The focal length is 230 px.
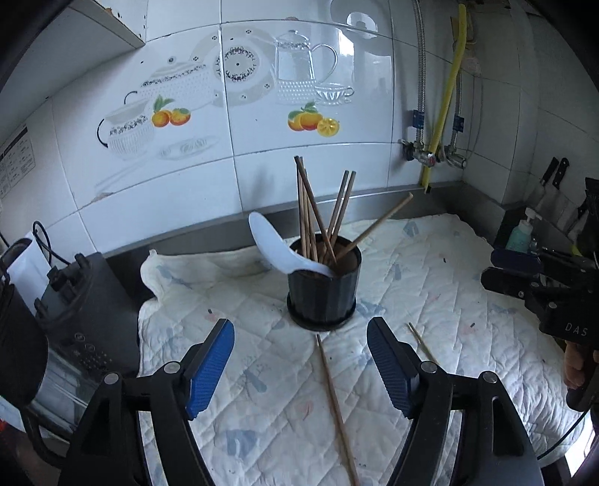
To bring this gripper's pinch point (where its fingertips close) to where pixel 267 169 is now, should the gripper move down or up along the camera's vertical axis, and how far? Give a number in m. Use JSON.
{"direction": "up", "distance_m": 0.193}

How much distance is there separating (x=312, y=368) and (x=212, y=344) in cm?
23.4

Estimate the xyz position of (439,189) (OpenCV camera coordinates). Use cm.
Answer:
(37.3, -18.8, 51.6)

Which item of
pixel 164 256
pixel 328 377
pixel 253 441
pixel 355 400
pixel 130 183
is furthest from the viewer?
pixel 164 256

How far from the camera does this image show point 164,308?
37.0 cm

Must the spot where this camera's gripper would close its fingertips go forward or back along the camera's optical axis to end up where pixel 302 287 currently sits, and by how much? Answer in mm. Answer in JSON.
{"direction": "forward", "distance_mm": 167}

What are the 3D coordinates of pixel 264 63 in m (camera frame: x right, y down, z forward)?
(-0.057, -0.309, 0.261)

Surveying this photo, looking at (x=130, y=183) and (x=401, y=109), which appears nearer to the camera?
(x=130, y=183)

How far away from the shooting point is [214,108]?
0.284 m

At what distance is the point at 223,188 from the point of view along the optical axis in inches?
14.70

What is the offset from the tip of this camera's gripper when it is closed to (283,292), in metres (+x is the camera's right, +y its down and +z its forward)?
(-0.029, 0.022, 0.270)

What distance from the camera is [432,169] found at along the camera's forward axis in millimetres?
498

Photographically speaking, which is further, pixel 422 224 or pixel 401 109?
pixel 422 224

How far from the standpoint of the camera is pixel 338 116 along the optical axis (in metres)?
0.357

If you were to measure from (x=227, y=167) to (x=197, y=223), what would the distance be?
11.6 centimetres

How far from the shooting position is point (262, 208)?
0.420 m

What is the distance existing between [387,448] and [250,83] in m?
0.539

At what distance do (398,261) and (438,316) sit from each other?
15.0 centimetres

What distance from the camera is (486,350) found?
26.4 cm

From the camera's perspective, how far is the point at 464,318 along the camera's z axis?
322mm

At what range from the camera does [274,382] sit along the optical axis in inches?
10.74

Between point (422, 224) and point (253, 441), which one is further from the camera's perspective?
point (422, 224)

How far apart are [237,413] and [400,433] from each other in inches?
8.08

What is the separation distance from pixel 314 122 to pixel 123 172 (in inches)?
13.50

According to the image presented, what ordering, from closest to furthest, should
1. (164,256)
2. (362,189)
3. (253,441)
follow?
(253,441) < (164,256) < (362,189)

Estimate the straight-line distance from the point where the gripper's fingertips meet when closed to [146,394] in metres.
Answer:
0.092

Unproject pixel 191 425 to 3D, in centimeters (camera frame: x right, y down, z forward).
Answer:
(-13.9, 21.3, 21.5)
